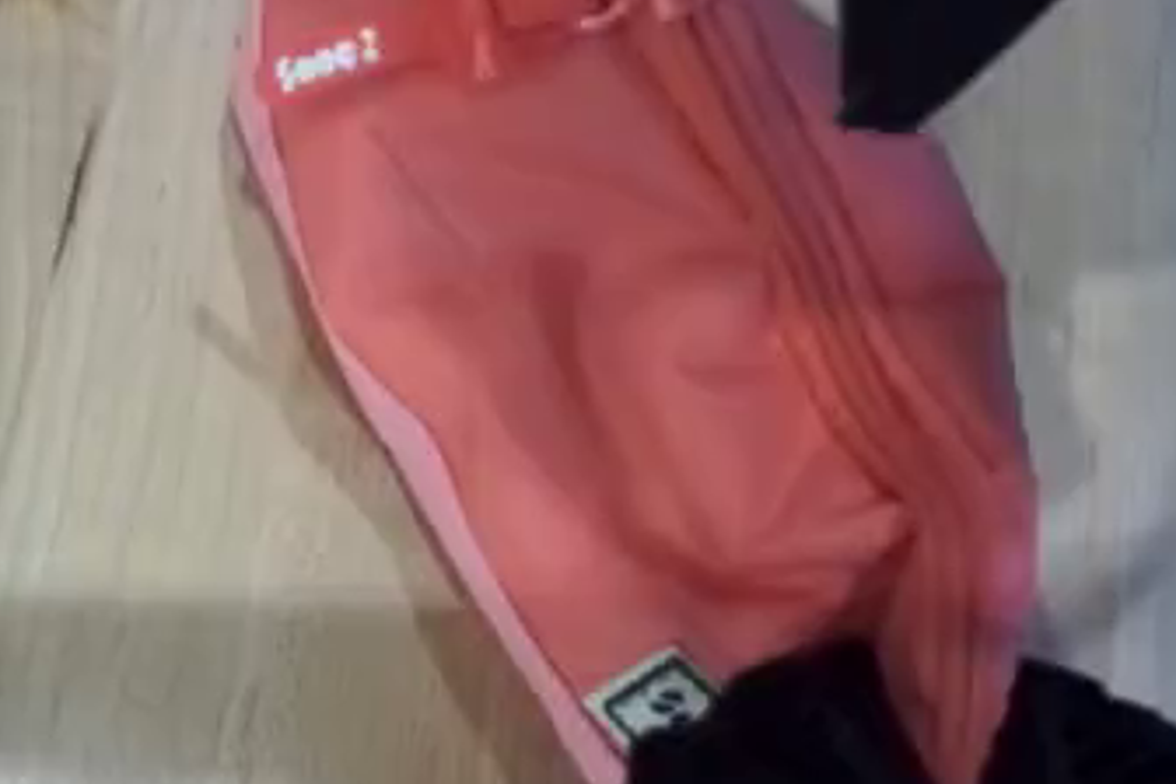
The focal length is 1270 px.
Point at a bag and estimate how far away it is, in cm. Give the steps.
Pixel: (659, 288)
Edge pixels: (401, 474), (963, 207)
Apparent span = sqrt((963 - 401)^2 + (474 - 207)^2) = 622 px
Physical span: about 9.6 cm
Distance from the camera = focal length * physical span / apparent span = 1270 * 9.6 / 622 = 19.6 cm
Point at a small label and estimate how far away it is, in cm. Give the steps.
Pixel: (659, 694)
Edge pixels: (607, 730), (696, 673)
Apparent span = sqrt((696 - 607)^2 + (730 - 673)^2) = 106 px
Physical span: about 1.6 cm
Distance from the camera = focal length * physical span / apparent span = 1270 * 1.6 / 106 = 19.2 cm
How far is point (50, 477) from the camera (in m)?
0.23
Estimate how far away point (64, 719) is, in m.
0.22
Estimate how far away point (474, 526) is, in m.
0.20
